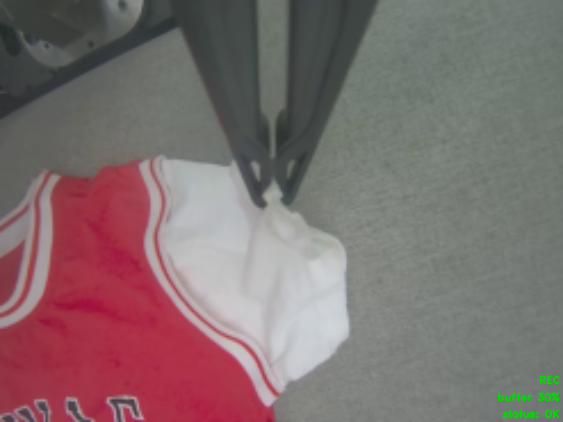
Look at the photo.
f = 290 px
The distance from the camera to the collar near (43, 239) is 0.161 metres.
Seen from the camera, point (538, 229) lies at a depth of 0.167 metres.
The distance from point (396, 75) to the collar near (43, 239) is 0.225 metres.
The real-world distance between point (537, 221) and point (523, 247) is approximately 0.016 metres.
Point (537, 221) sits 0.167 metres from the camera.
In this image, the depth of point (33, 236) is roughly 0.161 metres.
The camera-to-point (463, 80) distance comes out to 0.159 metres.
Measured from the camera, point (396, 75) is 0.160 metres away.
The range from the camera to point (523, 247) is 0.169 metres.
